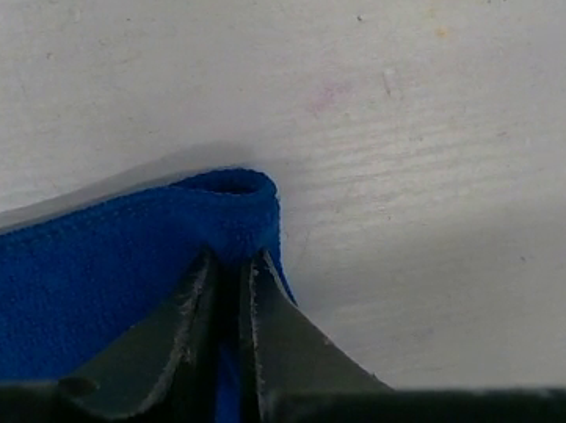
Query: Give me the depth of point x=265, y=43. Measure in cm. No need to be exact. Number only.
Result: 14
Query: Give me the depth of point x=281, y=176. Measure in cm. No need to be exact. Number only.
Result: 15
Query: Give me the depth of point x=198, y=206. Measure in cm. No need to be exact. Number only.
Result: 14
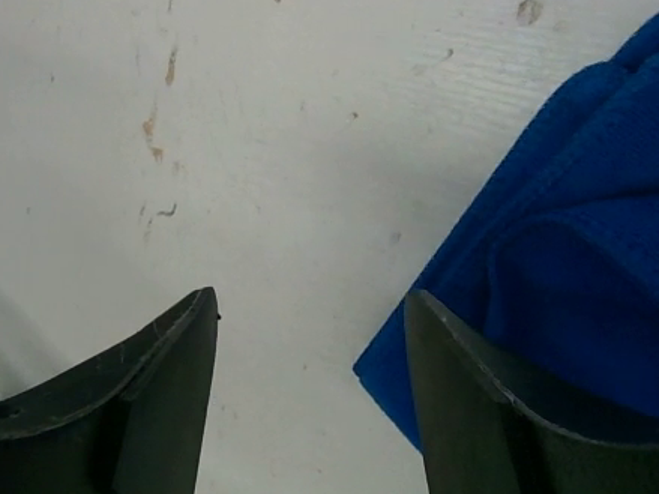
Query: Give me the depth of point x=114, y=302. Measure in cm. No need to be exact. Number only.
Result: 32
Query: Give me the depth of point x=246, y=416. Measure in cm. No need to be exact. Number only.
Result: 27
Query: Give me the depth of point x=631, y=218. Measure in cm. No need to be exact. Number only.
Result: 14
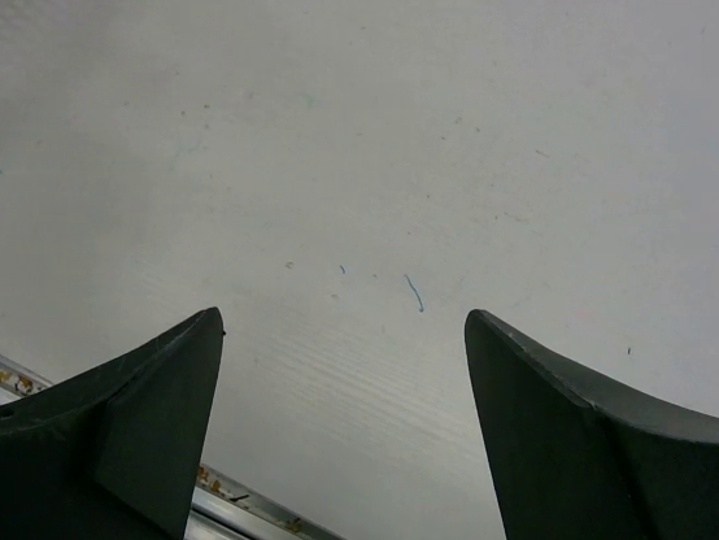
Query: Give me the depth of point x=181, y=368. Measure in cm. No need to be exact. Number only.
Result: 11
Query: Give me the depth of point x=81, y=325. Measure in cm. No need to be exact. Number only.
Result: 27
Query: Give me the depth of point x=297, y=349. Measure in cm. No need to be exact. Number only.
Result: 28
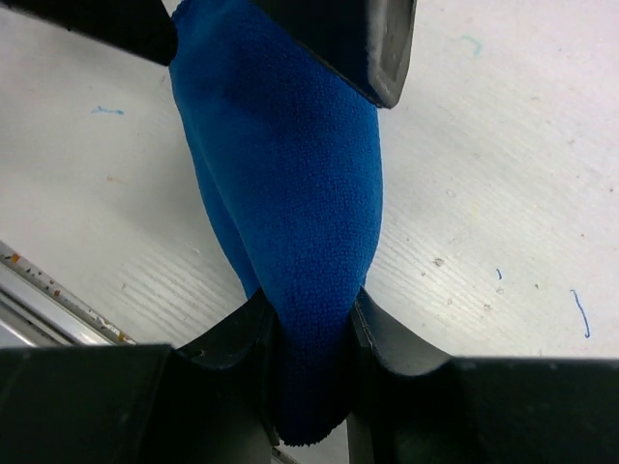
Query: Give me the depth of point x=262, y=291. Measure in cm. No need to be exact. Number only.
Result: 12
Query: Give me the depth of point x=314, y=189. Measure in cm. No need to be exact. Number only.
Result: 11
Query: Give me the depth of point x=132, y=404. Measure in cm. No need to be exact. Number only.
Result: 3
